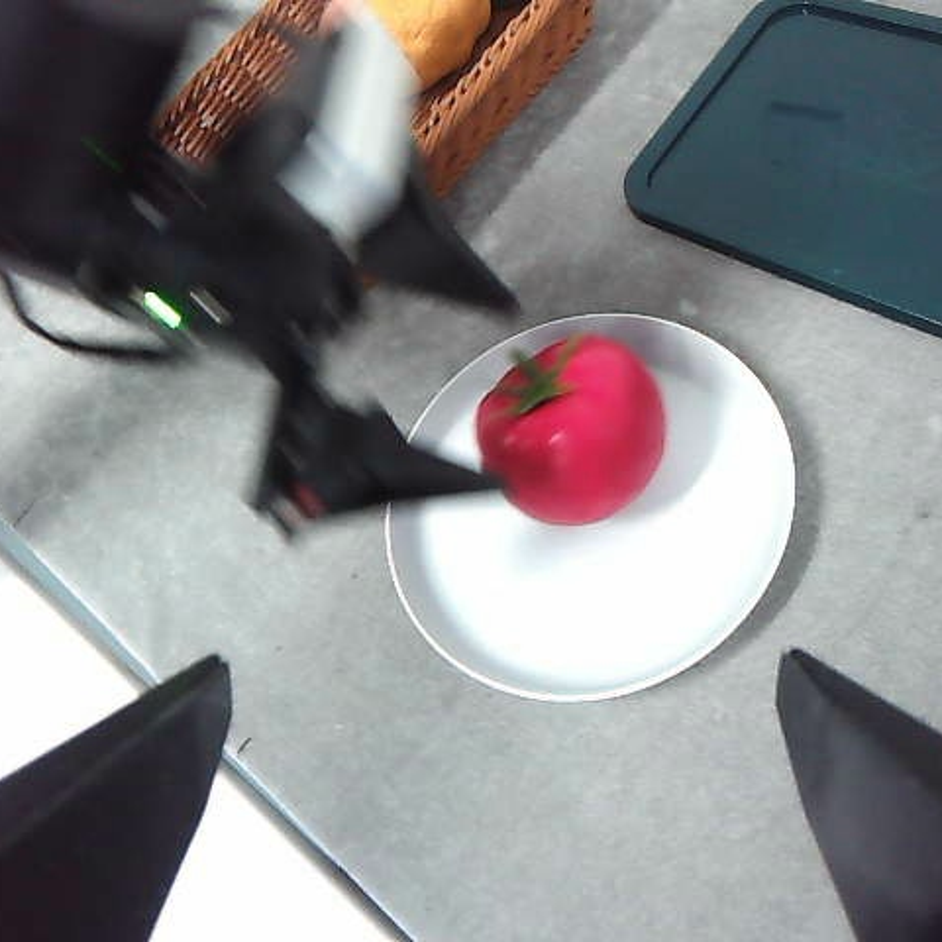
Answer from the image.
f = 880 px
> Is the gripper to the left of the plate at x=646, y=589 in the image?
yes
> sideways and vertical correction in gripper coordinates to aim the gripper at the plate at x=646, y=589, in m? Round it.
0.06m right; 0.11m down
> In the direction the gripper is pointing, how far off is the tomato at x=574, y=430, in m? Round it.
0.21m
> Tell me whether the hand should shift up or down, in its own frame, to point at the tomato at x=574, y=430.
down
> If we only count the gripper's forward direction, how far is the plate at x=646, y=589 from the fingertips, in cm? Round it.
23cm
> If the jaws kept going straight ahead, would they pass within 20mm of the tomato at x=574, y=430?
no
